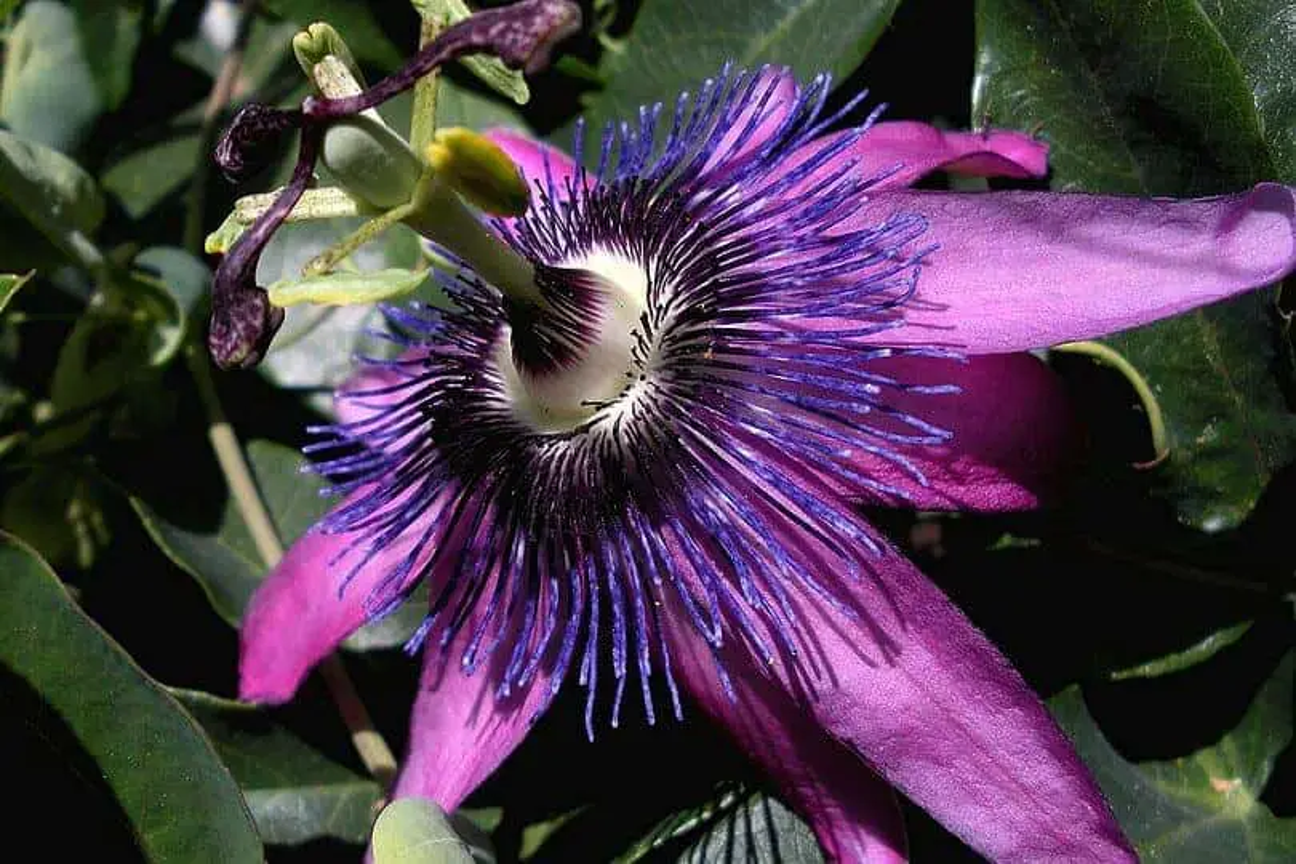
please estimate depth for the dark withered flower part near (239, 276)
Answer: Its depth is about 14.5 cm.
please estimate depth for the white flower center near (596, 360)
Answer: Its depth is about 16.4 cm.
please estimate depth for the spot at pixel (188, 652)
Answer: Its depth is about 19.2 cm.
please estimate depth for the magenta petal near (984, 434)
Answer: Its depth is about 15.0 cm.
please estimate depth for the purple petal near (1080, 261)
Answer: Its depth is about 14.4 cm.
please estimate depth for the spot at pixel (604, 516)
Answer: Its depth is about 16.0 cm.
